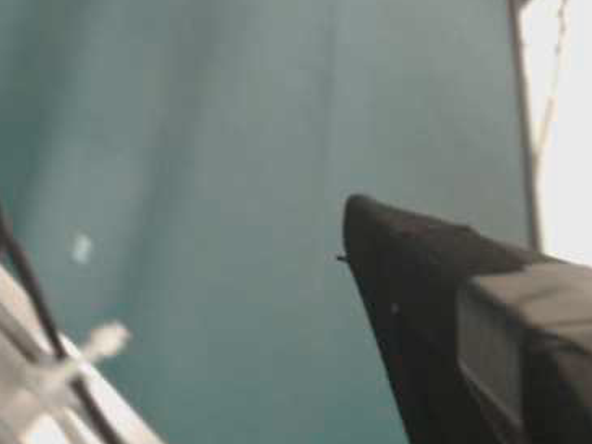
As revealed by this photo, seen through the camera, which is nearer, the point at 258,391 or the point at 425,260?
the point at 425,260

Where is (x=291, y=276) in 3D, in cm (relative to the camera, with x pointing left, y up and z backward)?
(0.3, -2.5, -47.8)

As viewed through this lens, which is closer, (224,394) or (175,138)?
(224,394)

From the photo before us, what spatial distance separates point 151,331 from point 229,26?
0.192 m

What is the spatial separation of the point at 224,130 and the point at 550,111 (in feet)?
0.864

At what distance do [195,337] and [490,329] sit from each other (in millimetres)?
332

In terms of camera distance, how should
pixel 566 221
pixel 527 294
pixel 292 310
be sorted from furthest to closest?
pixel 566 221, pixel 292 310, pixel 527 294

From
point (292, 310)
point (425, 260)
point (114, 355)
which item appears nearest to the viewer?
point (425, 260)

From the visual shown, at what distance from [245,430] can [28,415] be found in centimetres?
10.5

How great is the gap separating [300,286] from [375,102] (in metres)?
0.141

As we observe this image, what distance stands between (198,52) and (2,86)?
11.5cm

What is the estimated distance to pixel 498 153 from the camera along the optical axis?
0.610 meters

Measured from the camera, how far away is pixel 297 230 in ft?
1.622

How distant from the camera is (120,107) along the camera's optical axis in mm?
474

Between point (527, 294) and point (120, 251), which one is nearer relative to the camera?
point (527, 294)

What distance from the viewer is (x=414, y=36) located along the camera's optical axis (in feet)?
2.053

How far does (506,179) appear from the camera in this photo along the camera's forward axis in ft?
1.970

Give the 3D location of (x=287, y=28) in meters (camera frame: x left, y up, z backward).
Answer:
(0.004, 0.107, -0.566)

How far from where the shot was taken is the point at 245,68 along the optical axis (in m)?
0.532

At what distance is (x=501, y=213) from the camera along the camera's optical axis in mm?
582

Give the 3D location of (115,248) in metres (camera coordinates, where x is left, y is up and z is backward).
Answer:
(0.077, -0.012, -0.435)

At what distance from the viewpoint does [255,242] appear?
1.568ft

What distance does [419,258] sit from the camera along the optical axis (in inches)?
5.28
